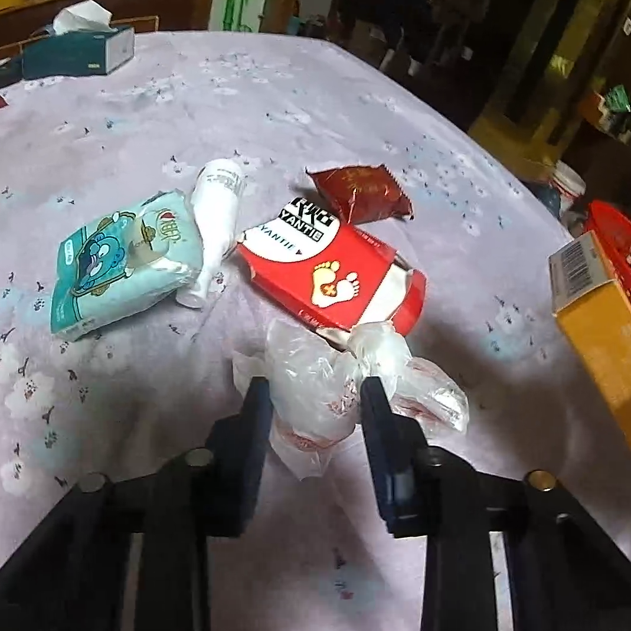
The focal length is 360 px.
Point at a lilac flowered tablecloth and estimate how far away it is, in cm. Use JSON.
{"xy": [142, 432], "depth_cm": 12.7}
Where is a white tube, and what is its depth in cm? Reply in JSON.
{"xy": [216, 220], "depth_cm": 17.8}
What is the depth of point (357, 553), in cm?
11.4
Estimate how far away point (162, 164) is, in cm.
23.8
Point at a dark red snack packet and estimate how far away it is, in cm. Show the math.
Position in the image: (360, 193)
Edge pixels: (357, 165), (365, 223)
Span in the image = √((365 - 357)² + (223 - 165)²) = 59 px
Physical span ≈ 3.8 cm
Distance from the camera = focal length · physical span / span in the image = 360 · 3.8 / 59 = 23.2 cm
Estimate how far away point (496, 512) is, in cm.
6.0
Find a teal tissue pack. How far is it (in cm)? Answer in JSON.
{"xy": [124, 261], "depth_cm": 13.4}
